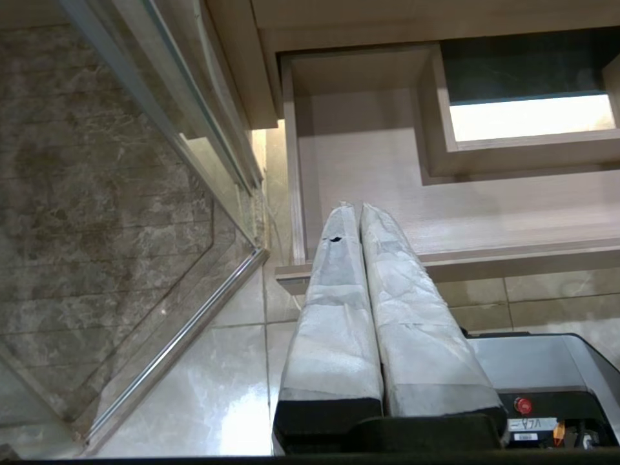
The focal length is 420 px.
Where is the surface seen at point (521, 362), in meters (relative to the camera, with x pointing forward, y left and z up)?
(0.721, -0.369, -0.230)

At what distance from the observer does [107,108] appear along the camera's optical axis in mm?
1138

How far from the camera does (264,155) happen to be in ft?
3.515

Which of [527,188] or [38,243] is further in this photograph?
[38,243]

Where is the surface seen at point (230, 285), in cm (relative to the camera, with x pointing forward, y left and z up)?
(98.4, 19.3, -12.7)

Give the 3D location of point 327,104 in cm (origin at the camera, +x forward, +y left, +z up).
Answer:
(84.1, -3.1, 25.6)

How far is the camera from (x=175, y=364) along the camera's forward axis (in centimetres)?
96.4

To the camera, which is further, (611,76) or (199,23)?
(611,76)

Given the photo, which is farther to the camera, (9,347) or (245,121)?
(9,347)

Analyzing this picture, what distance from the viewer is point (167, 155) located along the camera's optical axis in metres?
1.094

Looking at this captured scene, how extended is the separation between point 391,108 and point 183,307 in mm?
644

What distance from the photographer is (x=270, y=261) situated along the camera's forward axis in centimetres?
102.7

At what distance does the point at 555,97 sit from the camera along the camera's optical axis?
877mm

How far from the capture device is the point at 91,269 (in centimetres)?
101.4

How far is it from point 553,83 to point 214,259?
0.857m

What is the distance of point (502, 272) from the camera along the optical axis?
0.643 m

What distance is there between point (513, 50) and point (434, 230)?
46.6cm

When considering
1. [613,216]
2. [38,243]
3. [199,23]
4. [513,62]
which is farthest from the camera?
[38,243]

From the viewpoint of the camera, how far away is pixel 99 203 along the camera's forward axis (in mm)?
1065

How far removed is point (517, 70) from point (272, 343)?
2.687 ft

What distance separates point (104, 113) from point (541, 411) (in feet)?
4.006

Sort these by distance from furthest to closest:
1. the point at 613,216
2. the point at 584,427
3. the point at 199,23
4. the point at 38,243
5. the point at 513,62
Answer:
1. the point at 38,243
2. the point at 513,62
3. the point at 613,216
4. the point at 584,427
5. the point at 199,23

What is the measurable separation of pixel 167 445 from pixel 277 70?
2.716 ft
